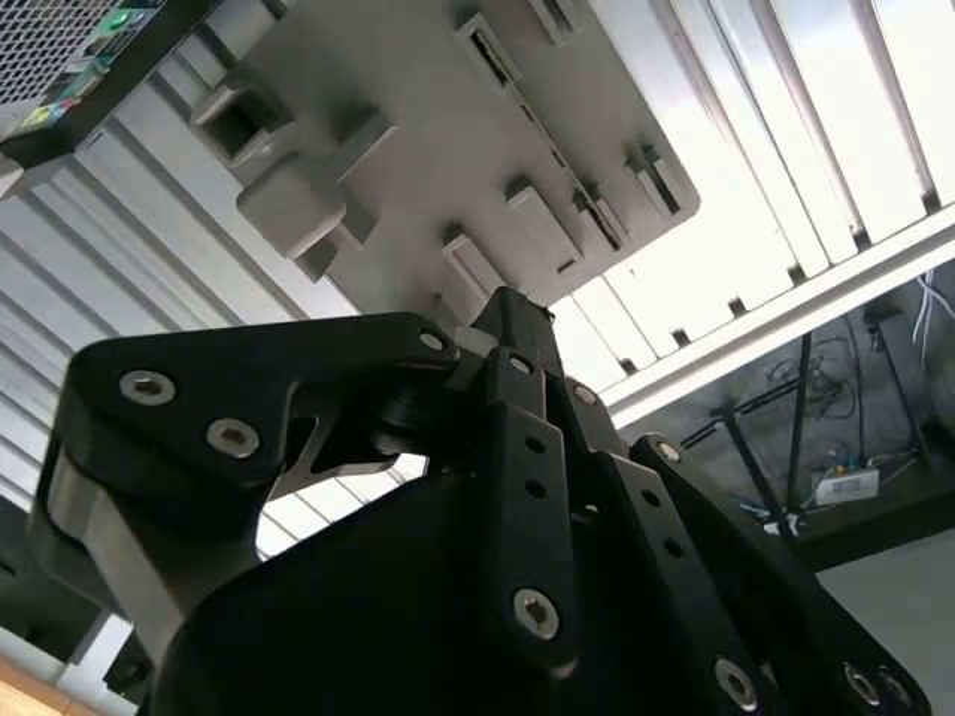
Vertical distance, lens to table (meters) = 0.347
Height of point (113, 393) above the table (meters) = 0.290
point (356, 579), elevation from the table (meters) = 0.303
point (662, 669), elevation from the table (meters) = 0.307
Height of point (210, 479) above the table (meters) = 0.297
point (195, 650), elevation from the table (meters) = 0.316
